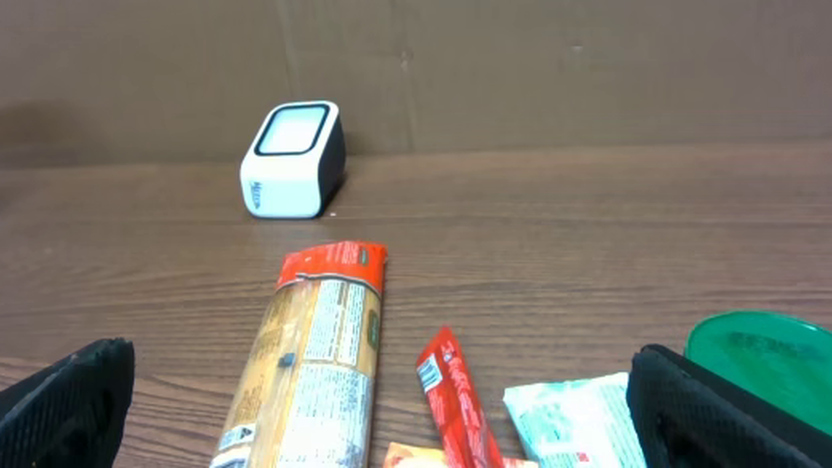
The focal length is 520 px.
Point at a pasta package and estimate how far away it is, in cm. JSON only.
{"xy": [297, 422], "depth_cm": 26.8}
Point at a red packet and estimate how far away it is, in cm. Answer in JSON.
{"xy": [468, 438], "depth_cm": 24.7}
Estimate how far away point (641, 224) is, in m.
0.440
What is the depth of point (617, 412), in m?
0.250
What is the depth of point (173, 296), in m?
0.452
